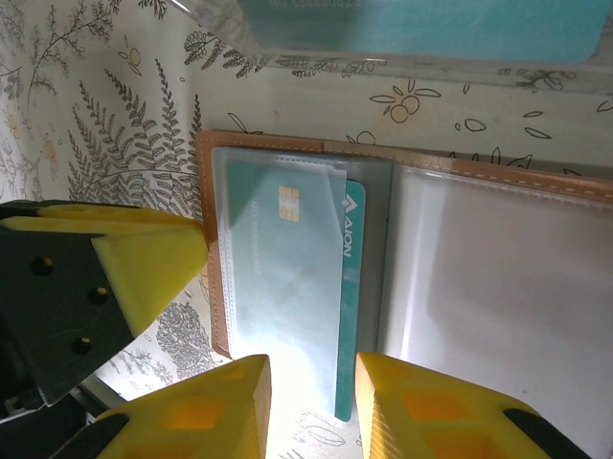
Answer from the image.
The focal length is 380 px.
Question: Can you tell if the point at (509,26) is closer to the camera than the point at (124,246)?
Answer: yep

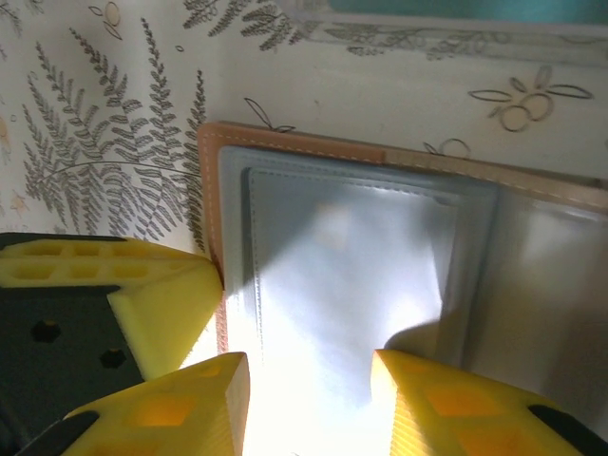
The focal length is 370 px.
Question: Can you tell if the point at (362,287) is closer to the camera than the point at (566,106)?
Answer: nope

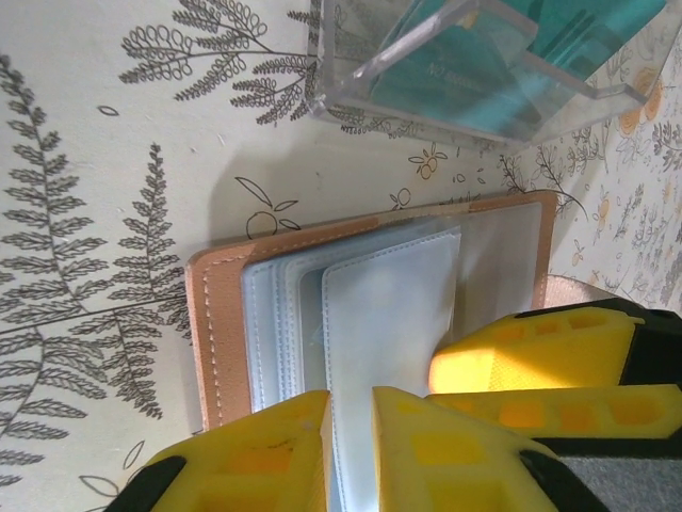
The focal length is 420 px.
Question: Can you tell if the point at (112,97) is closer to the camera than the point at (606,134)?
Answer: yep

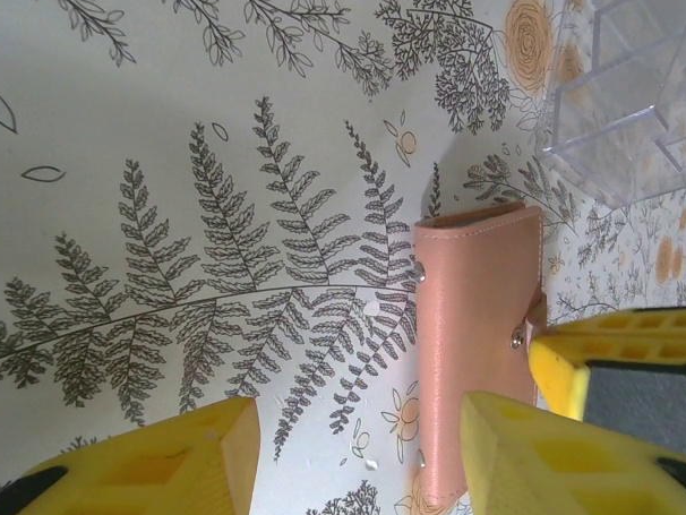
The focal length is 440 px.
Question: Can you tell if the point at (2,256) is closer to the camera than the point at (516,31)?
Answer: yep

